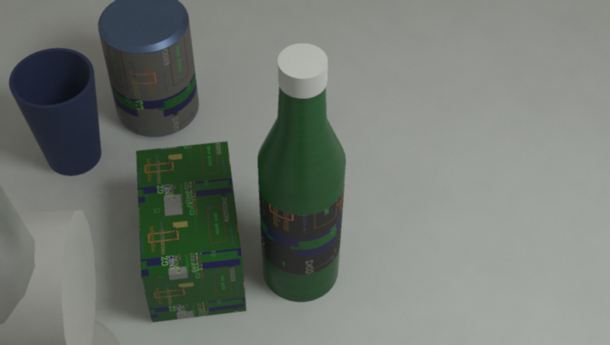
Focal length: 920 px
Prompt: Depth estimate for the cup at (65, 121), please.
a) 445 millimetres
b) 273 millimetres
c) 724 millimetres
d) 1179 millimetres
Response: c

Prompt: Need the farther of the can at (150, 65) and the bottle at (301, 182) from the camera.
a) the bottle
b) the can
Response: b

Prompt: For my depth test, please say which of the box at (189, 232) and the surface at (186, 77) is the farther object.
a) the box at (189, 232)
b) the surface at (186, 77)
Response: b

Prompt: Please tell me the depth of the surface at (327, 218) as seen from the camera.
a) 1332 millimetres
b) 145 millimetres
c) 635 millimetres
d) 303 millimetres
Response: c

